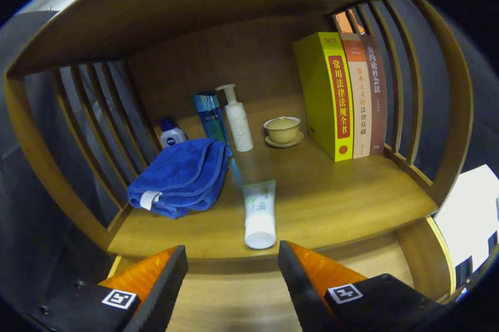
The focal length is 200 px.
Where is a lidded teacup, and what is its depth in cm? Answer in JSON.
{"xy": [283, 129], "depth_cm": 39.5}
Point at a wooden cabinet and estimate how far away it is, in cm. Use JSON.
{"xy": [262, 83], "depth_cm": 41.4}
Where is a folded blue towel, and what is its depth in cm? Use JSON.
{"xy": [181, 179], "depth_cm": 31.3}
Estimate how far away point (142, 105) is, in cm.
46.0
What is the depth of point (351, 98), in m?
0.260
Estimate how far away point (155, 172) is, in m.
0.341
